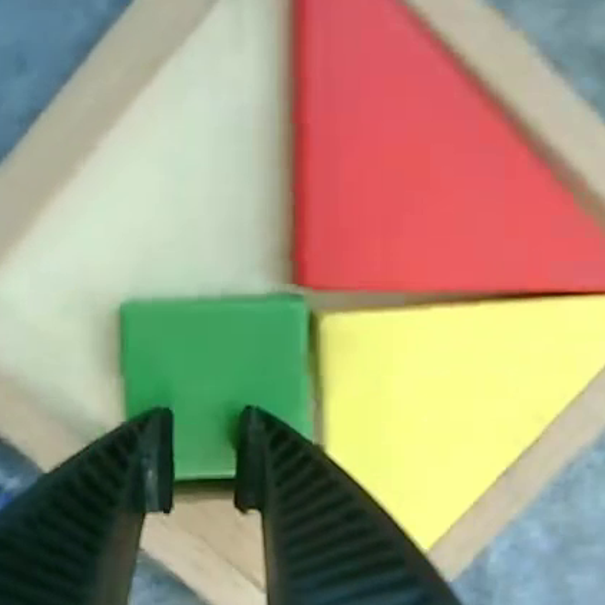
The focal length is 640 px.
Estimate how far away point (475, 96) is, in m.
0.12
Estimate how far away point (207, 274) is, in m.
0.13
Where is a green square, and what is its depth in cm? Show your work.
Position in the image: (215, 373)
Edges: (123, 393), (311, 385)
Apparent size = sqrt((311 - 123)^2 + (393 - 385)^2) = 188 px
Actual size ≈ 3.6 cm
Distance from the camera = focal length * actual size / apparent size = 640 * 3.6 / 188 = 12.3 cm
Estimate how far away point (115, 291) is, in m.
0.13
